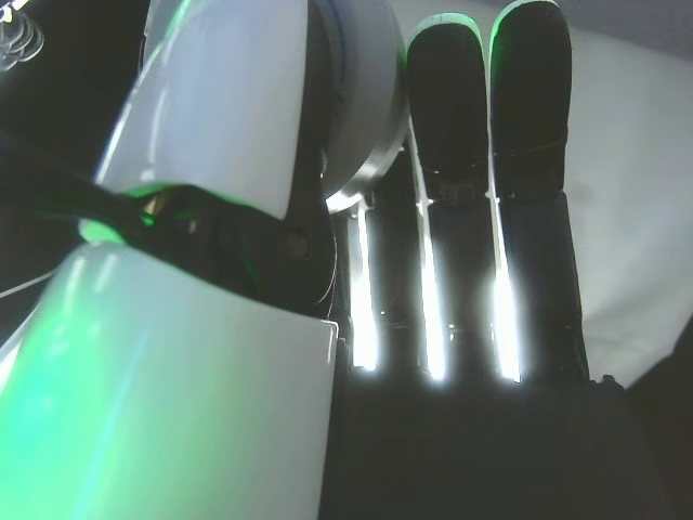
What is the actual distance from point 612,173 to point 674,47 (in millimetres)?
104

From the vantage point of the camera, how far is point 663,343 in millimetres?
296

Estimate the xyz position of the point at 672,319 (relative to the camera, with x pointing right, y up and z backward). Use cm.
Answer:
(26.8, -4.9, -28.9)

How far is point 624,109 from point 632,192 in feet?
0.22

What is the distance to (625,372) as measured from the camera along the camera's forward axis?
0.32 m

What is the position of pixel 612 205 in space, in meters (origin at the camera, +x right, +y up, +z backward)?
(0.211, 0.050, -0.288)

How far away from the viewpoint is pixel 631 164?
10.90 inches

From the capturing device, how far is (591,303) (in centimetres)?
31.4

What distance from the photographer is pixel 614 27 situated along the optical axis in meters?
0.26

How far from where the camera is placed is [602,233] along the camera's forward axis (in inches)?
11.62

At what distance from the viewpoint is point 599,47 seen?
0.27 m

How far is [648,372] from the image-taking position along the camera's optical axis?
306 millimetres

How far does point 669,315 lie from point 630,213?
0.321 ft

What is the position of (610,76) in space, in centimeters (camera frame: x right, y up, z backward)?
(19.9, 15.4, -27.0)

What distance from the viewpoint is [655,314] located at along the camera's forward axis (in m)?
0.29
